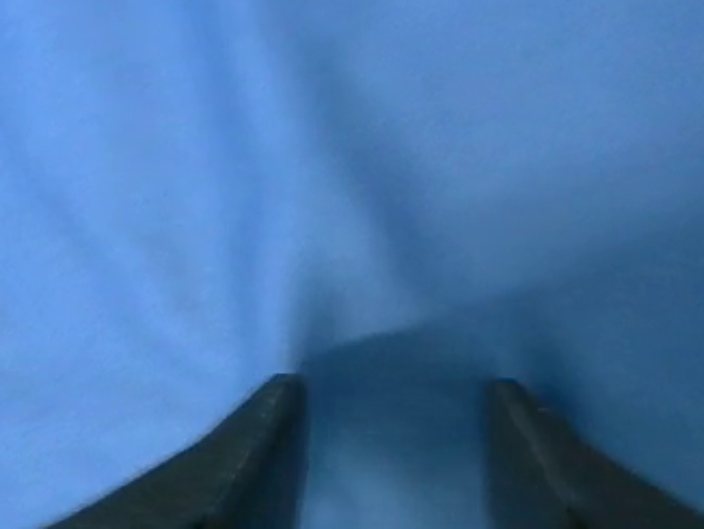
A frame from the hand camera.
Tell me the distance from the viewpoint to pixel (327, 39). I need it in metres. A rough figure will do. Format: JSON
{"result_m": 0.15}
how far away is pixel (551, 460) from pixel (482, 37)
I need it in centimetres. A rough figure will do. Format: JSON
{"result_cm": 8}
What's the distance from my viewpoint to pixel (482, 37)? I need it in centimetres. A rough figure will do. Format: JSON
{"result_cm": 14}
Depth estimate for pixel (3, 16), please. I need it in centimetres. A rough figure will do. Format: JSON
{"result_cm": 18}
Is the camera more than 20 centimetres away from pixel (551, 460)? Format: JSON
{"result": false}
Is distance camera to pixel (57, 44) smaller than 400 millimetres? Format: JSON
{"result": true}
